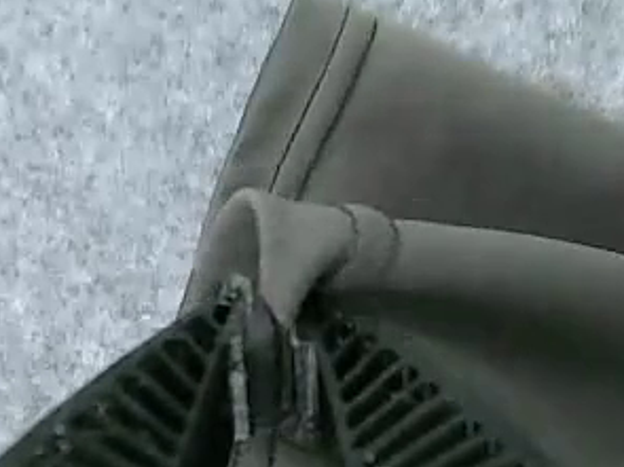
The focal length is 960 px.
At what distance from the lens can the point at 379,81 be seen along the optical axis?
19.2cm

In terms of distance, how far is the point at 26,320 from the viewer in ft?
0.676

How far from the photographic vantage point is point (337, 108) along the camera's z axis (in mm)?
193

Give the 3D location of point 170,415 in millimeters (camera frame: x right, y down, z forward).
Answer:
(-15, 19, 104)

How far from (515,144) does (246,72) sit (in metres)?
0.058

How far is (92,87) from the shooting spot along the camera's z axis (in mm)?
203

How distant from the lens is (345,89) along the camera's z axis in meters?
0.192

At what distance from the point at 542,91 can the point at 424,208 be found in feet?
0.114

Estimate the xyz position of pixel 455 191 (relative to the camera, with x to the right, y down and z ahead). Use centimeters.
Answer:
(2.9, -0.9, 19.4)

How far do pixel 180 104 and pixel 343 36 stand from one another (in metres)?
0.038

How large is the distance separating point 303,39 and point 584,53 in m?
0.061

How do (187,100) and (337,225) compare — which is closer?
(337,225)

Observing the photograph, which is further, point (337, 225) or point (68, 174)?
point (68, 174)

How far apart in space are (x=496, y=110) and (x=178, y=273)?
0.245 ft

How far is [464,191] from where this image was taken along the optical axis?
0.634ft

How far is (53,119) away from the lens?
0.668ft

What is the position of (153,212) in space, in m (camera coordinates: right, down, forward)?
(-0.034, -0.005, 0.205)

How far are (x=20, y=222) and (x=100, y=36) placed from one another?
1.69 inches

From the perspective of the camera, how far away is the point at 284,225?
0.150 m

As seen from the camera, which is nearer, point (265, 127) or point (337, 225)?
point (337, 225)

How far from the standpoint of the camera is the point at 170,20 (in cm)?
20.3
